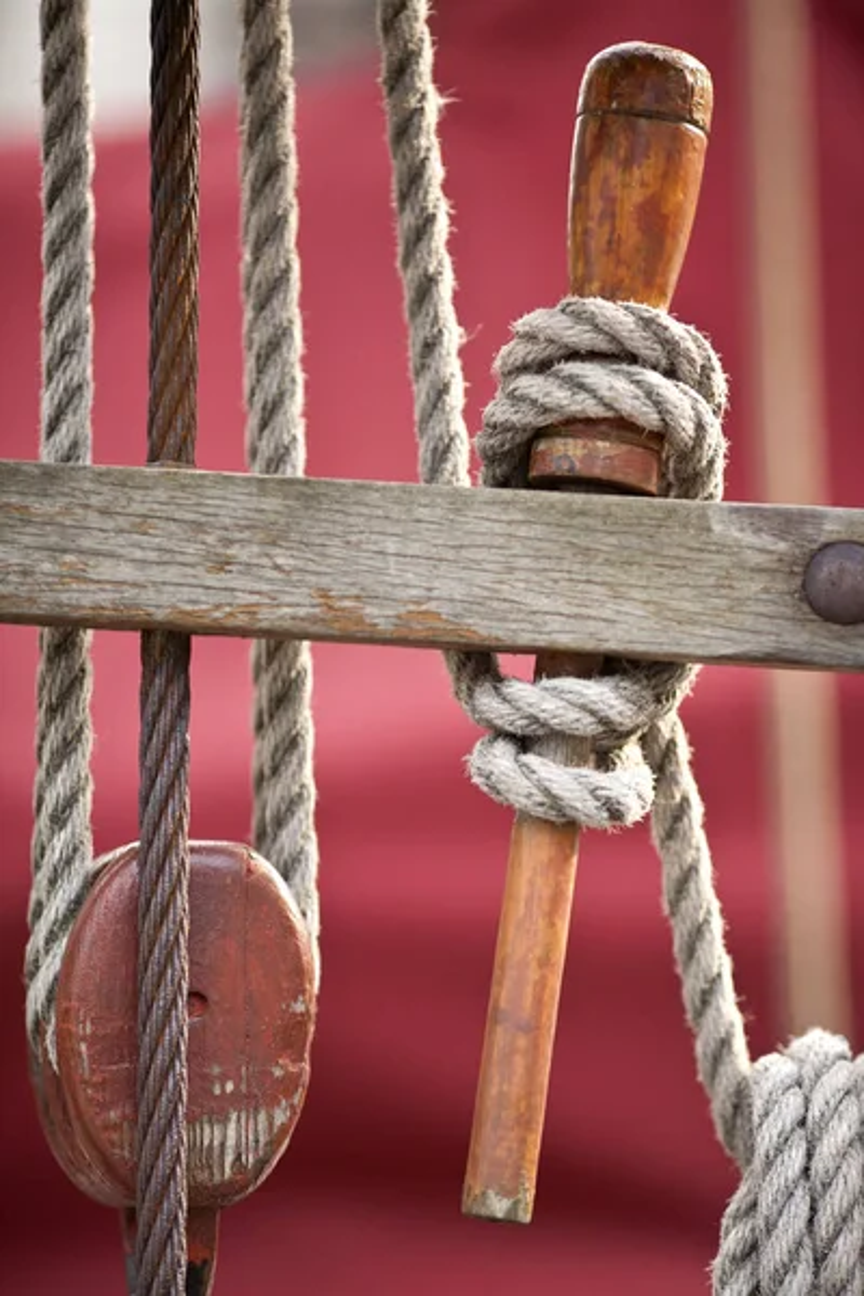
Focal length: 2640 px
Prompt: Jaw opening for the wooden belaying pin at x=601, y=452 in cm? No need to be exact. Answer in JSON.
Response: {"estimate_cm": 4}

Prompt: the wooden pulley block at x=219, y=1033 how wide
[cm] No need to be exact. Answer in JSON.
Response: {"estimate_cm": 9}

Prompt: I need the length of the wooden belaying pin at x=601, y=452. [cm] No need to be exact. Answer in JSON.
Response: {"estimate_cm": 39}

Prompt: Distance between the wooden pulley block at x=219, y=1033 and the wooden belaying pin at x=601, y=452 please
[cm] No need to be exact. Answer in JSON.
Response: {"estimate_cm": 24}

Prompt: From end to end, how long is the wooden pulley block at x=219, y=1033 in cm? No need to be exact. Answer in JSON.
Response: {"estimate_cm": 13}

